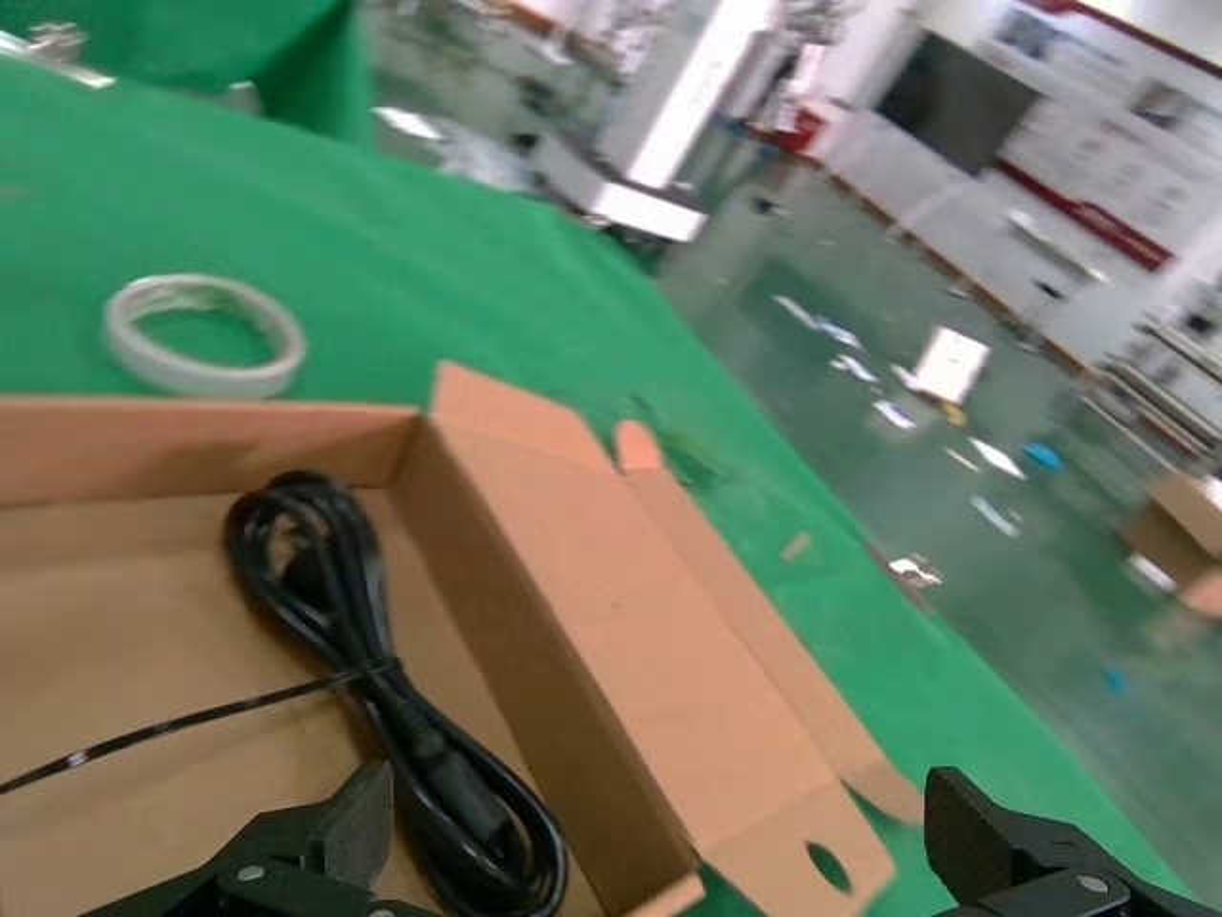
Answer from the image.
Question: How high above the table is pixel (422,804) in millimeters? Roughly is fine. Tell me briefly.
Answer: It's 23 millimetres up.

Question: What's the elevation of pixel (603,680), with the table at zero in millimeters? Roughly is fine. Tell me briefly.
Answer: Its height is 48 millimetres.

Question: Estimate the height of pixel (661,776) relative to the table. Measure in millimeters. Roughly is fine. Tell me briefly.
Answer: Its height is 49 millimetres.

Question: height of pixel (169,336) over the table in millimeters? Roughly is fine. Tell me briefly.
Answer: Its height is 0 millimetres.

